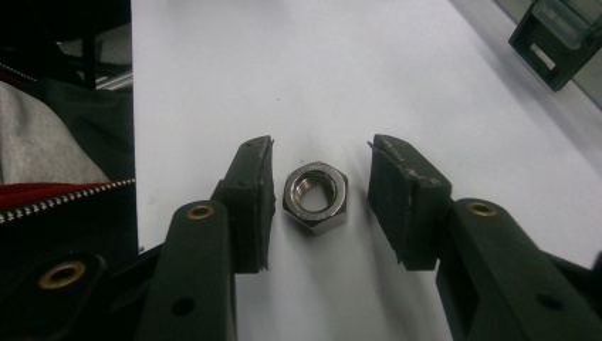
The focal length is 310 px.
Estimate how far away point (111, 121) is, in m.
0.184
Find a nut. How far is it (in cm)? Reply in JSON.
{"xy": [317, 174], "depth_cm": 10.5}
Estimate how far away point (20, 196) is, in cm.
12.9
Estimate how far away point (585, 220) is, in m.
0.093
